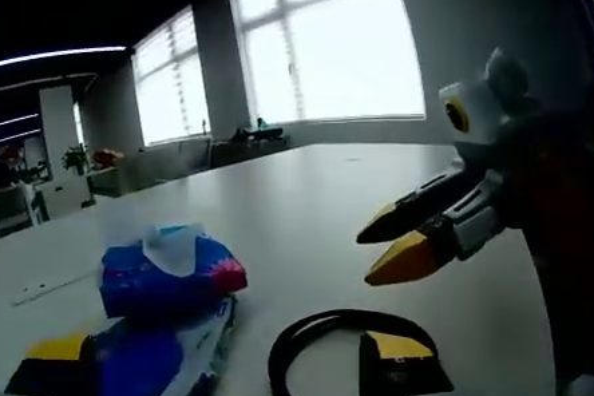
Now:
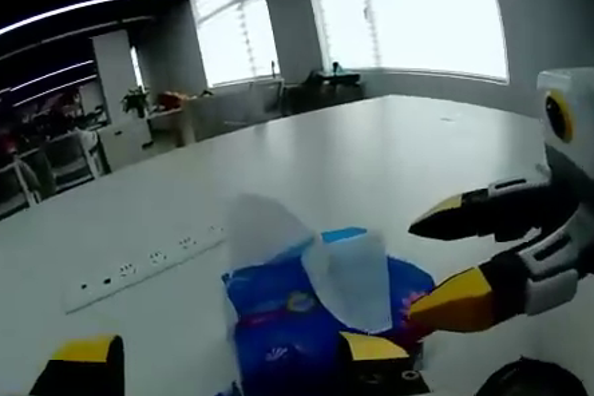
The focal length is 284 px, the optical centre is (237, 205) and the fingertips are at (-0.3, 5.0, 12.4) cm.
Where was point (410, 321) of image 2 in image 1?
[223, 271]
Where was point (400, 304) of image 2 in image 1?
[213, 262]
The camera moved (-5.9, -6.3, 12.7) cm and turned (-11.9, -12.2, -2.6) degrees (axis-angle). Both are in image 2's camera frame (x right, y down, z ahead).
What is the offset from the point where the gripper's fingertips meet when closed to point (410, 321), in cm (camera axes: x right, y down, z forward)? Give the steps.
Same point in image 1: (223, 271)
Lens distortion: too large to triangulate
Estimated depth ≈ 13.2 cm
Right of the camera ≈ 10.0 cm
Down from the camera ≈ 6.7 cm
Offset = (right, down, depth) - fingertips = (10.0, 6.7, 13.2) - (-0.3, 5.0, 12.4) = (10.3, 1.7, 0.8) cm
Would closing now pinch that exact spot? no
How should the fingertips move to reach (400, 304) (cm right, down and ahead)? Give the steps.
Same point in image 1: (213, 262)
Lens distortion: too large to triangulate
Estimated depth ≈ 13.9 cm
Right of the camera ≈ 9.6 cm
Down from the camera ≈ 5.8 cm
Offset = (right, down, depth) - fingertips = (9.6, 5.8, 13.9) - (-0.3, 5.0, 12.4) = (9.9, 0.8, 1.5) cm
Would closing now pinch that exact spot? no
